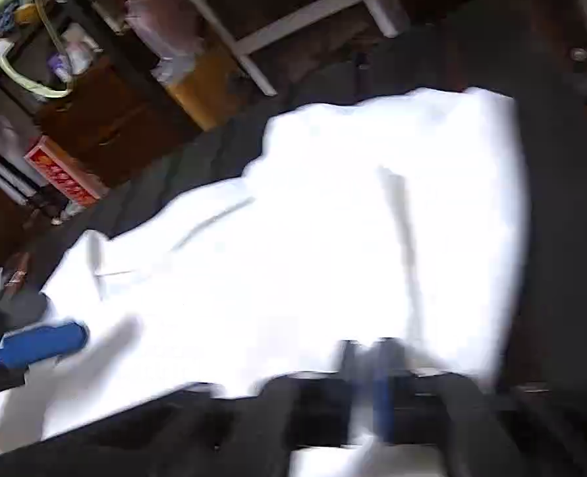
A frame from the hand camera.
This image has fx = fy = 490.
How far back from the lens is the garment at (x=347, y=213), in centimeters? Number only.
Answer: 21.2
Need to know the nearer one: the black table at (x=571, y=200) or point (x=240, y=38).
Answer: black table at (x=571, y=200)
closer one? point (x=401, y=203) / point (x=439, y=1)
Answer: point (x=401, y=203)
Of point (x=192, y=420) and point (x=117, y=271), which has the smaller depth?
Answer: point (x=192, y=420)
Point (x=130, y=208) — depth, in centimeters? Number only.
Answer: 40.4
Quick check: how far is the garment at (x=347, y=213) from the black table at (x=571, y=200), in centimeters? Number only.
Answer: 9.4
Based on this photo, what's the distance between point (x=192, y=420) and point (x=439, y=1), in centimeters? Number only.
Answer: 143.4
